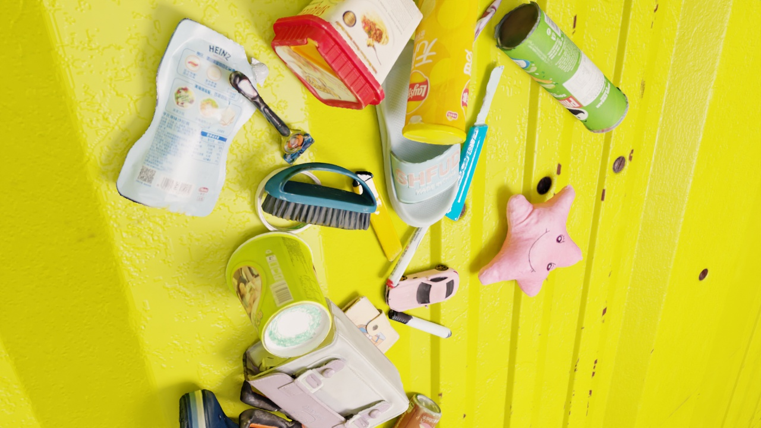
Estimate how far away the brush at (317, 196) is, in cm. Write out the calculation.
Edge pixels: (263, 187), (376, 204)
Physical span parallel to the image plane ~ 13.4 cm
Span in the image = sqrt((376 - 263)**2 + (204 - 187)**2) = 114 px
Focal length ~ 550 px
Distance from the camera = focal length * physical span / span in the image = 550 * 13.4 / 114 = 64.6 cm
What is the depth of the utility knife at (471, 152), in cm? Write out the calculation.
Edge pixels: (496, 66), (451, 219)
Physical span parallel to the image plane ~ 22.3 cm
Span in the image = sqrt((496 - 451)**2 + (219 - 66)**2) = 159 px
Distance from the camera = focal length * physical span / span in the image = 550 * 22.3 / 159 = 77.1 cm
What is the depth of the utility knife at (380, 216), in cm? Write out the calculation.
Edge pixels: (358, 171), (395, 259)
Physical span parallel to the image plane ~ 12.9 cm
Span in the image = sqrt((395 - 358)**2 + (259 - 171)**2) = 95 px
Distance from the camera = focal length * physical span / span in the image = 550 * 12.9 / 95 = 74.7 cm
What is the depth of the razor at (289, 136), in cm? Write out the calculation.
Edge pixels: (229, 79), (303, 153)
Physical span parallel to the image plane ~ 11.4 cm
Span in the image = sqrt((303 - 229)**2 + (153 - 79)**2) = 105 px
Distance from the camera = focal length * physical span / span in the image = 550 * 11.4 / 105 = 59.7 cm
